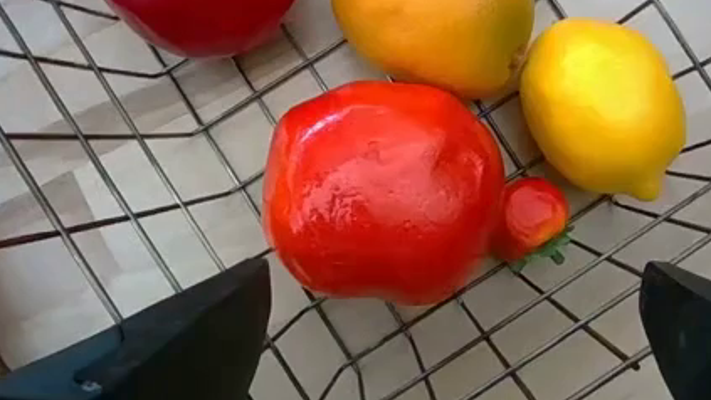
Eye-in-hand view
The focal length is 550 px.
depth of the lemon at (602, 106): 17cm
closer to viewer the spot at (380, 352) vs the spot at (153, 357): The spot at (153, 357)
the spot at (205, 231) z distance from camera: 23cm
the spot at (256, 244) camera distance: 23cm
the spot at (696, 358) → the lemon at (602, 106) length: 11cm
distance camera to the spot at (239, 373): 10cm
the spot at (696, 358) camera depth: 8cm
